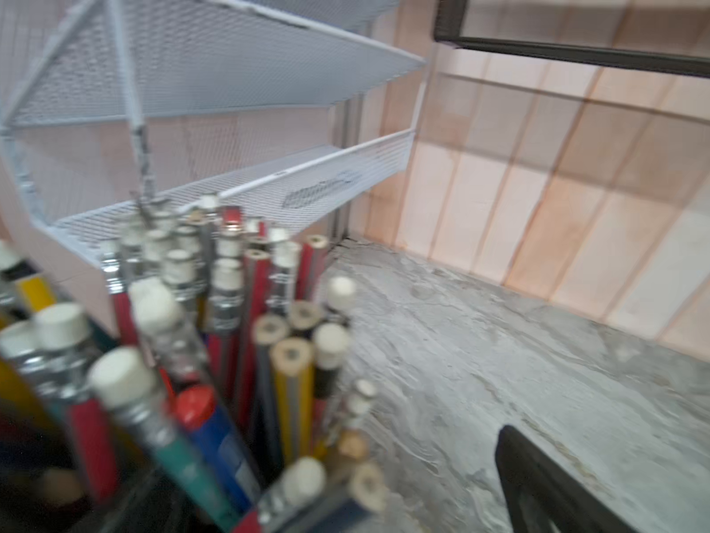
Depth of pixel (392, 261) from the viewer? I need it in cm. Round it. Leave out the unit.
44
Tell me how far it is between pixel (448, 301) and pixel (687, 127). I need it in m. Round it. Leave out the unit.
0.29
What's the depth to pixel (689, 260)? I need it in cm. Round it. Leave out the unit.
35
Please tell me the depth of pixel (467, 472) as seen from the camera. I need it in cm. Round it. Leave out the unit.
22
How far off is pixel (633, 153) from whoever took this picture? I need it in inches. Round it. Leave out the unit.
13
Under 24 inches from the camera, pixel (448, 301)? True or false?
True
